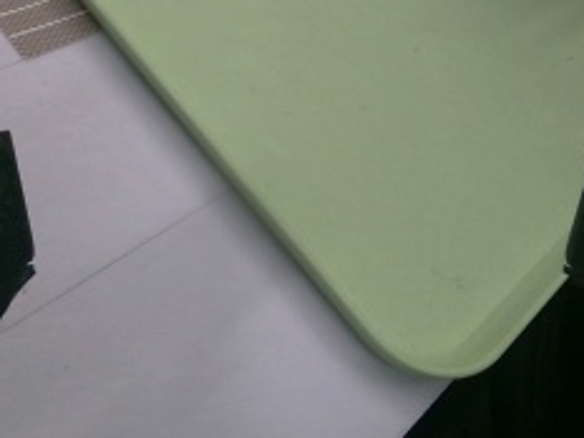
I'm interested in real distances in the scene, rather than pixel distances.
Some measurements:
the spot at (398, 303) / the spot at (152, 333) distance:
9 centimeters
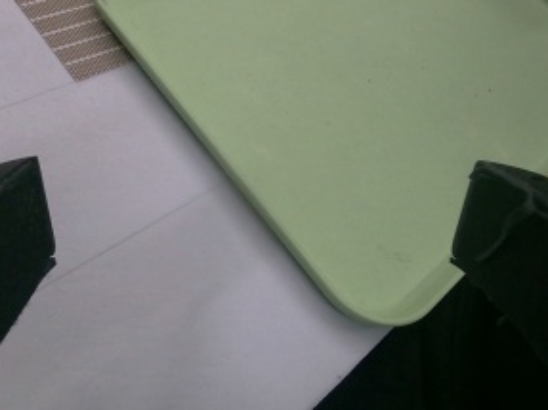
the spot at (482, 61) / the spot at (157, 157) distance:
26 centimeters
